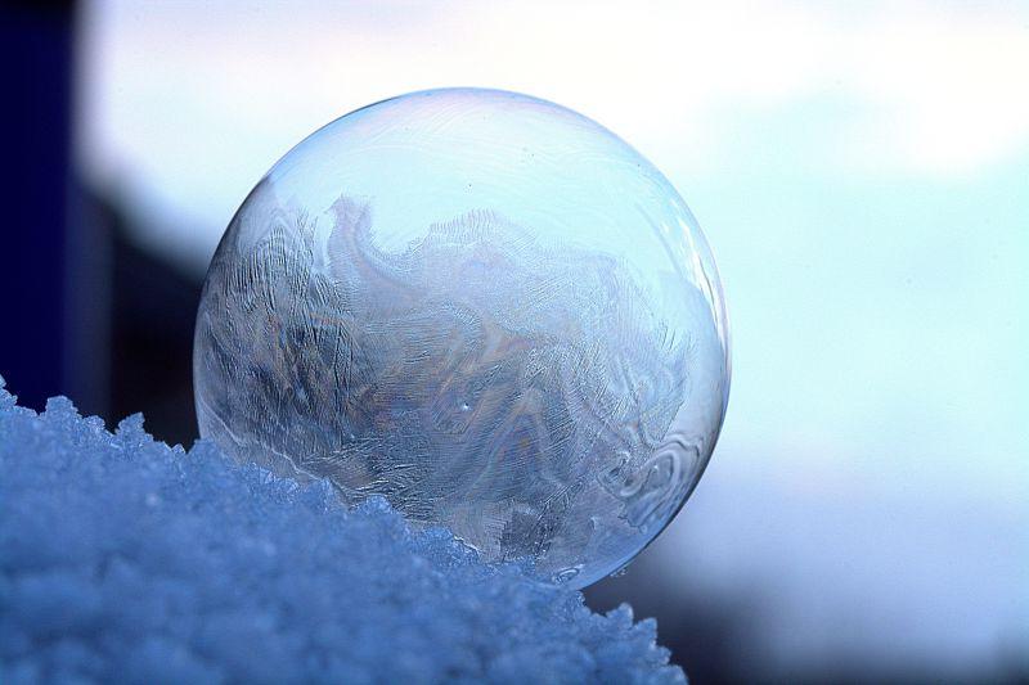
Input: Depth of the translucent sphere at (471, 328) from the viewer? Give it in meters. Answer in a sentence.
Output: The translucent sphere at (471, 328) has a depth from the camera of 0.149m.
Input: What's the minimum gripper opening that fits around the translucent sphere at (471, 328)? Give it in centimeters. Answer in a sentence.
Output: In reality, the translucent sphere at (471, 328) is 4.4cm wide.
